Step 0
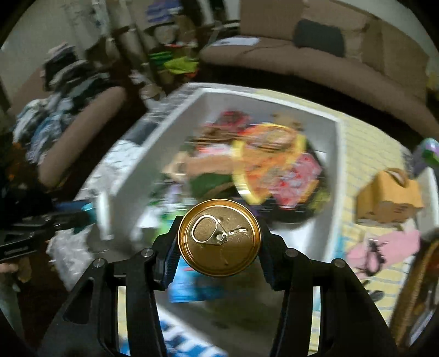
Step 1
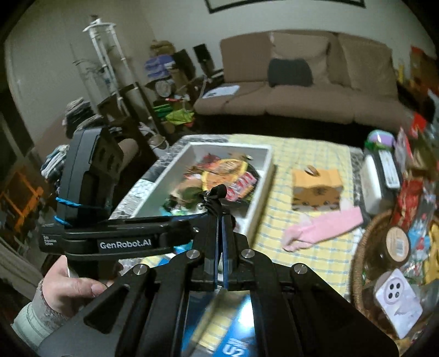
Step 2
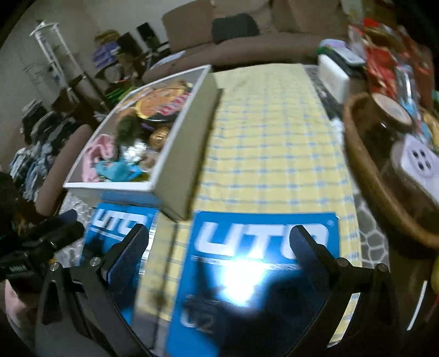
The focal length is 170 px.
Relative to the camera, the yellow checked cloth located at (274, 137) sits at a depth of 31.5 cm.
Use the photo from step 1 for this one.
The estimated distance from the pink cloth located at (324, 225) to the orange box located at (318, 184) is 11.3 cm.
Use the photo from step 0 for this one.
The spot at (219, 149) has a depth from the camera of 23.0 cm.
